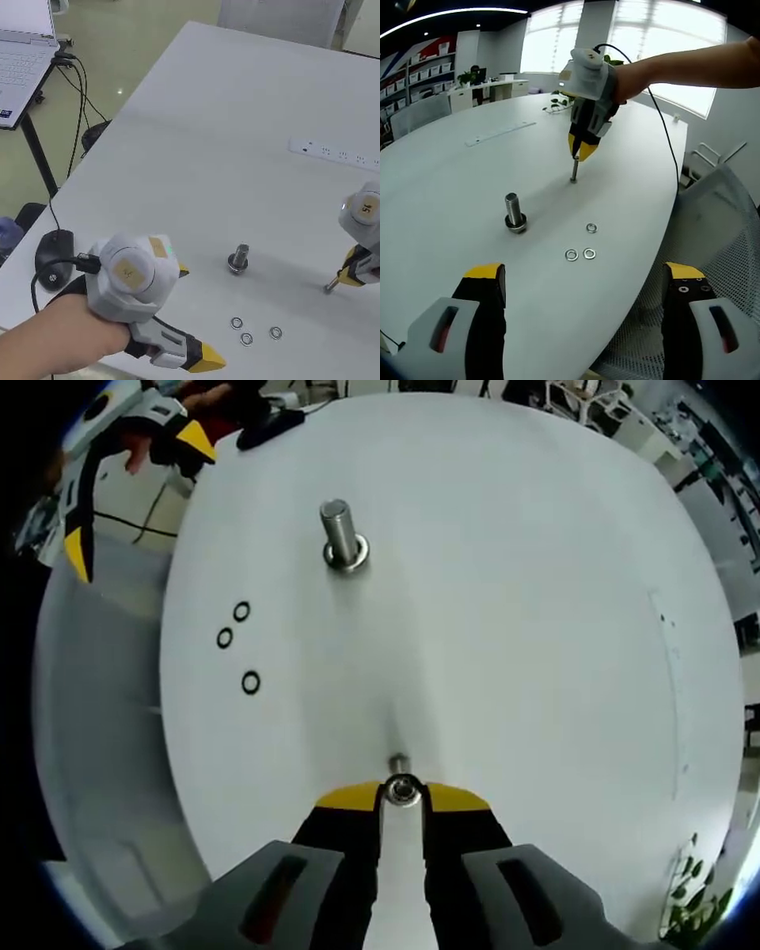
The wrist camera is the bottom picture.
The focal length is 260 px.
Please tell me the depth of the surface at 520,833 as seen from the camera.
a. 34 centimeters
b. 16 centimeters
b. 16 centimeters
How far away does the large steel bolt seen at 342,535 sit from the point where this was shot?
a. 7 centimeters
b. 3 centimeters
c. 15 centimeters
d. 33 centimeters
c. 15 centimeters
Is the surface at 575,726 farther from the camera than the thin small bolt seen at 403,791, or is it the other way around?
a. the thin small bolt seen at 403,791
b. the surface at 575,726
b. the surface at 575,726
I'd like the distance from the camera to the surface at 564,663.
a. 25 centimeters
b. 18 centimeters
c. 13 centimeters
d. 36 centimeters
b. 18 centimeters
Give me the depth of the surface at 474,800.
a. 17 centimeters
b. 8 centimeters
b. 8 centimeters
Which is farther away in this picture, the surface at 289,507 or the surface at 452,646?
a. the surface at 289,507
b. the surface at 452,646
a. the surface at 289,507
Let me check the distance from the thin small bolt seen at 403,791 to the surface at 575,726.
a. 16 centimeters
b. 29 centimeters
c. 53 centimeters
a. 16 centimeters
is the surface at 430,451 closer than 42 centimeters to the camera
a. Yes
b. No
a. Yes
